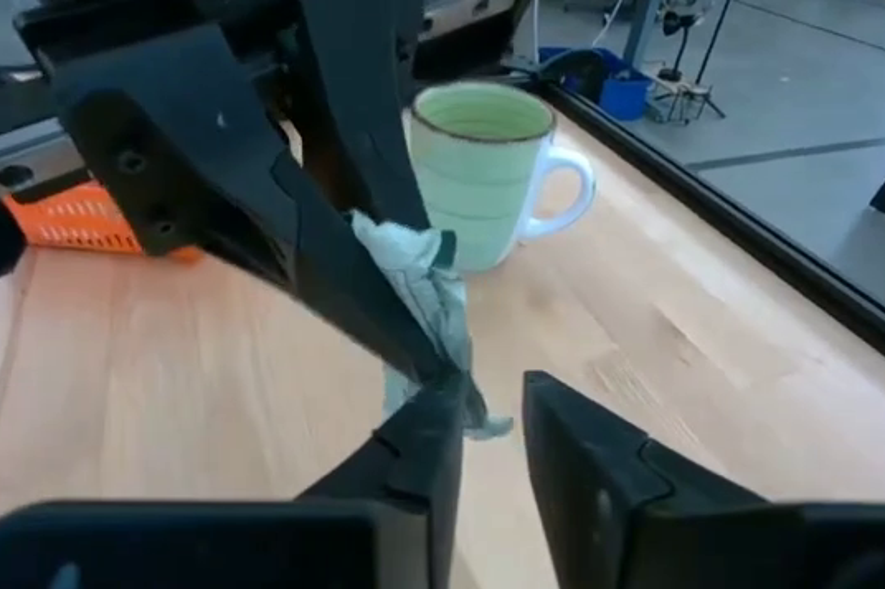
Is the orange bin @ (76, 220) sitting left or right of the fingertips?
Pretty sure it's left.
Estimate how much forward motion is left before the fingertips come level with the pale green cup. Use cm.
Looks like 20.8cm.
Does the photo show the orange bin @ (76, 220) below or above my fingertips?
The orange bin @ (76, 220) appears above the fingertips in the photo.
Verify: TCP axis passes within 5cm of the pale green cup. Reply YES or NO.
YES.
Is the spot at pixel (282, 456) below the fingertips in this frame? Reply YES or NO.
YES.
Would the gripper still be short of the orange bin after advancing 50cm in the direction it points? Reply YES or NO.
NO.
